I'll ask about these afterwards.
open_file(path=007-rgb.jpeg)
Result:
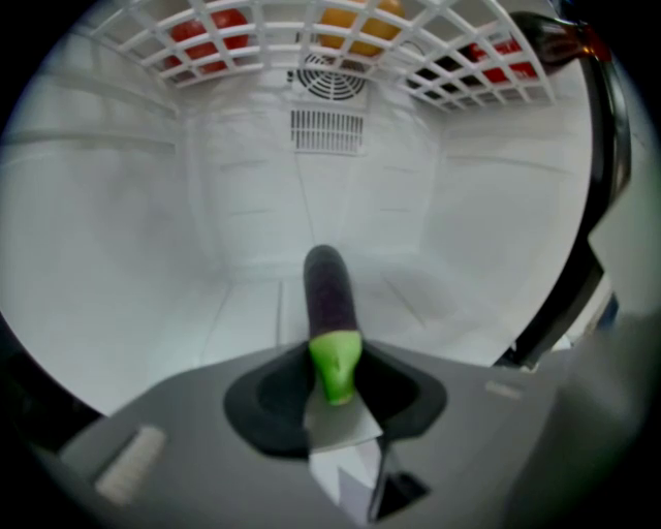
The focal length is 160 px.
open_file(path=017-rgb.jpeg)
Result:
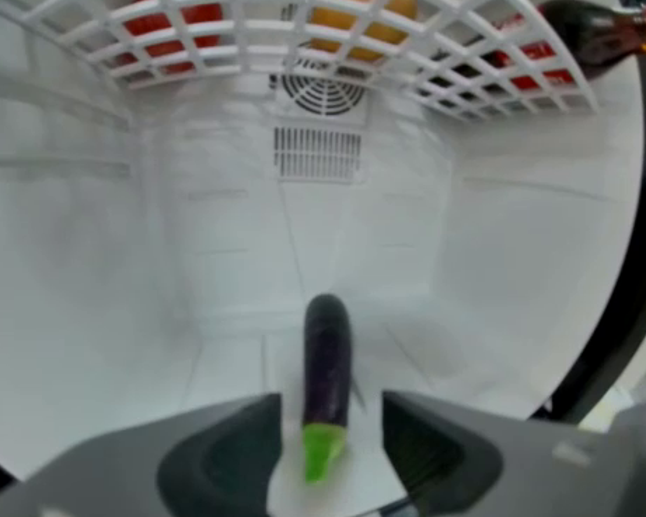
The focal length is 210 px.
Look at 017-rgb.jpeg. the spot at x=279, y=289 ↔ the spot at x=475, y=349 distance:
8.6 in.
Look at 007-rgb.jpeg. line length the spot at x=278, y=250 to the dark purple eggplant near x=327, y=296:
5.0 in.
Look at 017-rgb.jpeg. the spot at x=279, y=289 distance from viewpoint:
9.0 in.
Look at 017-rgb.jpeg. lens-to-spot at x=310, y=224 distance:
8.6 in.
